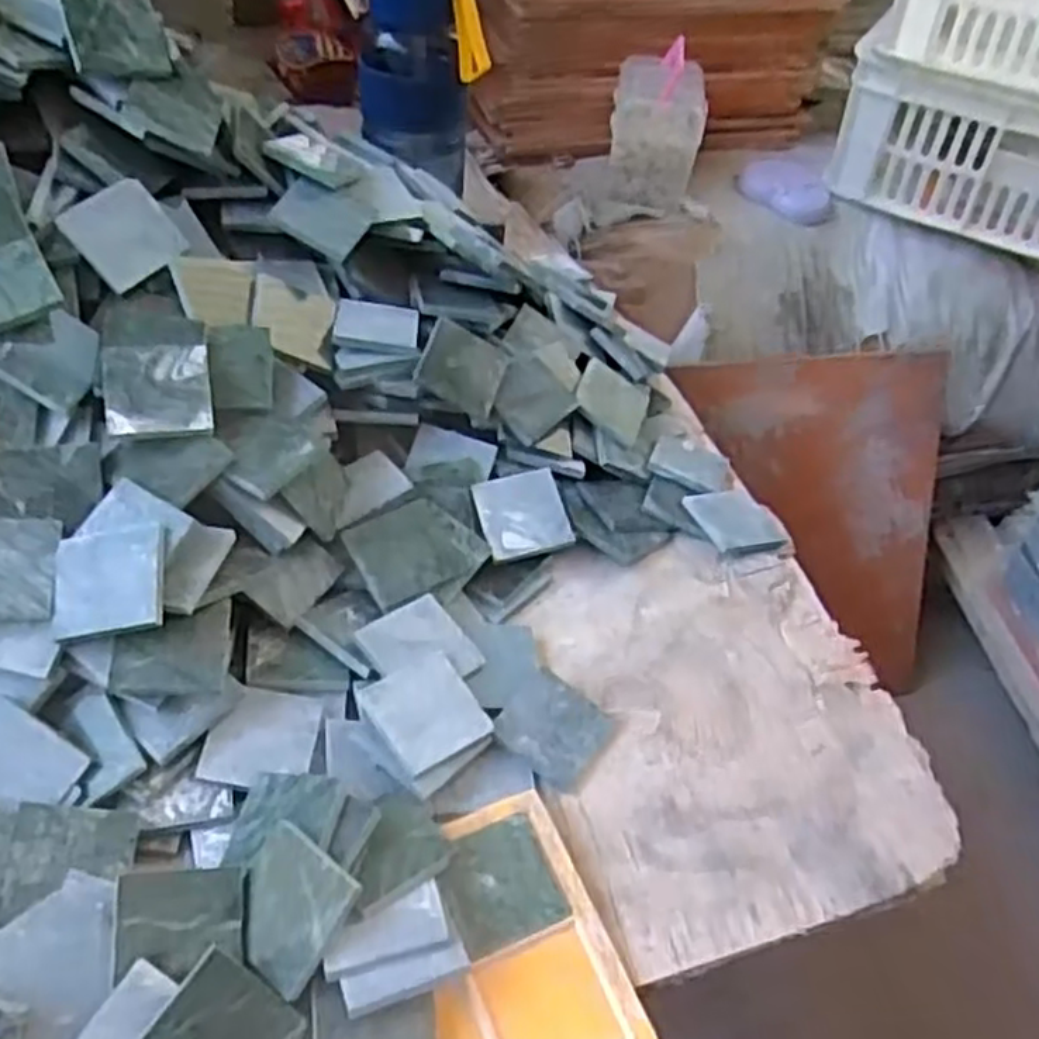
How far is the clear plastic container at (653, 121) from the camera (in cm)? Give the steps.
Edge pixels: (680, 35), (658, 203)
True size ~ 16.9 cm
Size in the image = sqrt((680 - 658)**2 + (203 - 35)**2) = 169 px
Focal length ~ 980 px
Distance from the camera = focal length * true size / size in the image = 980 * 16.9 / 169 = 98.0 cm
